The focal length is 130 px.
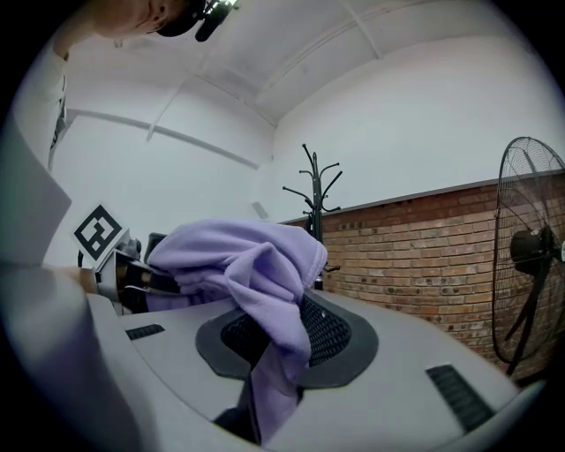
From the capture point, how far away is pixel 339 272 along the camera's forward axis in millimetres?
990

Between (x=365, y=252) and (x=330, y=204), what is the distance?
1.452 feet

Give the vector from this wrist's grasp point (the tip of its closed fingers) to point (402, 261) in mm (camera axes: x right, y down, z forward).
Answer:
(747, 183, 566)

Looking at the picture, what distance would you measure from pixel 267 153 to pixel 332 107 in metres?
0.981

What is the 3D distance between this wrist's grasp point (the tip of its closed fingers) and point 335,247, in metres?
1.051

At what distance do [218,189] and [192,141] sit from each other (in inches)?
23.54

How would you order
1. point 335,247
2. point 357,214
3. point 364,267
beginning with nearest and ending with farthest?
point 364,267 → point 357,214 → point 335,247

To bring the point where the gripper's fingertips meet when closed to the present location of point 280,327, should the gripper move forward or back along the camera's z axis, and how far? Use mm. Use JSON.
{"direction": "back", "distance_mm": 32}

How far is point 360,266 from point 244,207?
4.094 ft

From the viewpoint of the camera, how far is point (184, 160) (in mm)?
1026

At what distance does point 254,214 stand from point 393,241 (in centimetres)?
132.9

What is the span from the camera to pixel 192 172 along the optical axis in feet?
3.555

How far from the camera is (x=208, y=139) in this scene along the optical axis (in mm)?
1169

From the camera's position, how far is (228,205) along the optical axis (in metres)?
1.307

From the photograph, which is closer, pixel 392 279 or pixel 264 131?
pixel 392 279

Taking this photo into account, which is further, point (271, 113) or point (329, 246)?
point (271, 113)

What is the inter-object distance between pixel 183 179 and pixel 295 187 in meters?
1.083

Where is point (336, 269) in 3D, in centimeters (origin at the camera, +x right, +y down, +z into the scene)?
(23.6, 20.8, 57.6)

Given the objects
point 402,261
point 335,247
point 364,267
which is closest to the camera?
point 402,261

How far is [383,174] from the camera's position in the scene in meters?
0.713

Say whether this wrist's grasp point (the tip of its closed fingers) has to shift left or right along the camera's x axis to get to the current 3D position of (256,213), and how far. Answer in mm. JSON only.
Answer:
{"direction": "left", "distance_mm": 331}

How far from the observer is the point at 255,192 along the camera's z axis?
5.025 ft

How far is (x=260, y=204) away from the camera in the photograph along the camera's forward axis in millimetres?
1446

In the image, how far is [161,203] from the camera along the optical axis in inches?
34.83

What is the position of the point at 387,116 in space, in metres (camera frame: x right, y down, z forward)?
(0.749, -0.796, 0.676)

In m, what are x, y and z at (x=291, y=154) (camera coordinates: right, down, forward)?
(0.071, -0.816, 1.432)
